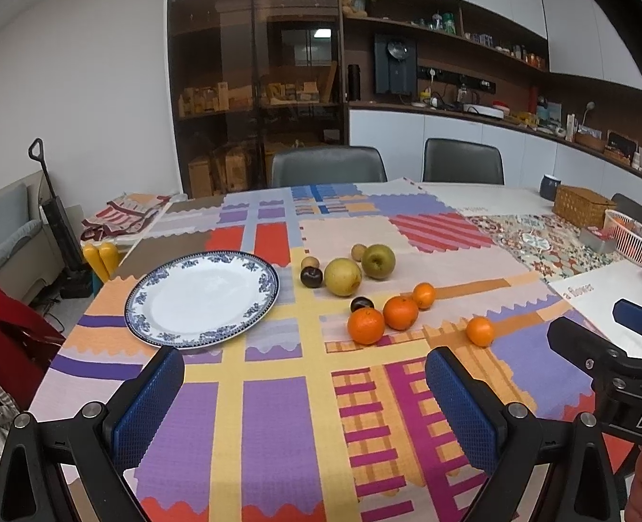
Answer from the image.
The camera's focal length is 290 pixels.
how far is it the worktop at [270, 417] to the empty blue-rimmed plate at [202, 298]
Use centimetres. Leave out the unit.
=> 20.4
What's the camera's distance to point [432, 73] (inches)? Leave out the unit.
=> 58.2
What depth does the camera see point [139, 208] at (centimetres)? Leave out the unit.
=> 136.4
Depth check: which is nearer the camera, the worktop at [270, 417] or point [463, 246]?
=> worktop at [270, 417]
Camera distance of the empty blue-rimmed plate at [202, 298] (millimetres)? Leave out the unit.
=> 371
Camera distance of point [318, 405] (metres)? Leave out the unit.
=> 0.240
